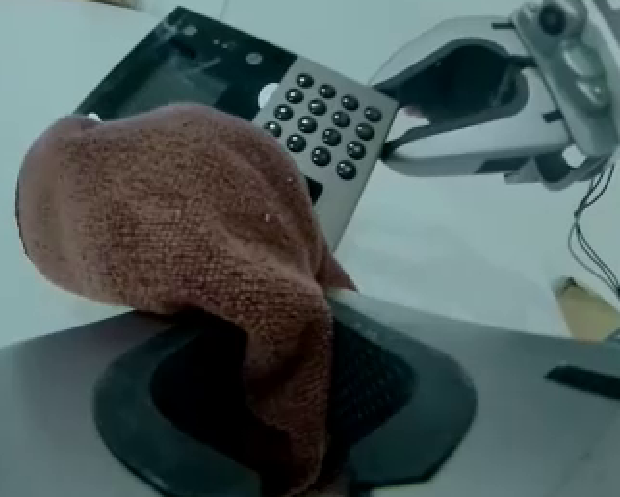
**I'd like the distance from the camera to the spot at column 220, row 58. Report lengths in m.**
Around 0.124 metres.

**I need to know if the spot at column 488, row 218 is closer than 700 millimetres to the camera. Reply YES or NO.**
YES

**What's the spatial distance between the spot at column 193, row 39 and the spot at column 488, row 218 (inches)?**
About 21.0 inches.

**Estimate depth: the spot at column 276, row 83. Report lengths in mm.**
About 128 millimetres.

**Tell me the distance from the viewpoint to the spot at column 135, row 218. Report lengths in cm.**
Roughly 6.8 centimetres from the viewpoint.

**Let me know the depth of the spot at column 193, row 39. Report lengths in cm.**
Estimated at 12.3 centimetres.

